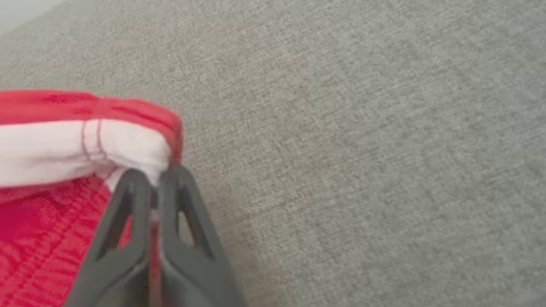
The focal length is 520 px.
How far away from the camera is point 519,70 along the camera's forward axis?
0.144 metres

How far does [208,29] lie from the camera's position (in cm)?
20.4

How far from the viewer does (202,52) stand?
0.638 ft

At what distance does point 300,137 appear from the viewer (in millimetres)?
149

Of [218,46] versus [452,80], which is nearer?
[452,80]

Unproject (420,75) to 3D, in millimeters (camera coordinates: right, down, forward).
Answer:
(40, -22, 153)

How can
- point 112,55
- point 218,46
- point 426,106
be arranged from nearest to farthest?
point 426,106 < point 218,46 < point 112,55

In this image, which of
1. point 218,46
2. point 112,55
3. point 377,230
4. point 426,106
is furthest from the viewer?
point 112,55

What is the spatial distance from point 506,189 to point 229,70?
3.75 inches

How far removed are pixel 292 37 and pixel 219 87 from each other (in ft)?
0.102

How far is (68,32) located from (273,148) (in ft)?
0.551

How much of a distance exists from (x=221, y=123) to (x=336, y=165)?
42 millimetres

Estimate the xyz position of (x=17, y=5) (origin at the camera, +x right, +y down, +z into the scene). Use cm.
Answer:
(-25.4, -15.0, 48.2)

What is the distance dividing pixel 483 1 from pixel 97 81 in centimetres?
14.1

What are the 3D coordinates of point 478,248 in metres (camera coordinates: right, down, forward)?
(0.042, 0.020, 0.115)

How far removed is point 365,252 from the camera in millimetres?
121

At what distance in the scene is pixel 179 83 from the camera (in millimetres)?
185

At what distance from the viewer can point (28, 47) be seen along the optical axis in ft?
0.876

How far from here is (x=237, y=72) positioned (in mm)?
178

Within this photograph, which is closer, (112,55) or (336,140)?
(336,140)

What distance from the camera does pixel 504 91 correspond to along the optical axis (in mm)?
141

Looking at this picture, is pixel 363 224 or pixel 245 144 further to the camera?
pixel 245 144

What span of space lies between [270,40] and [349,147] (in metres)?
0.062
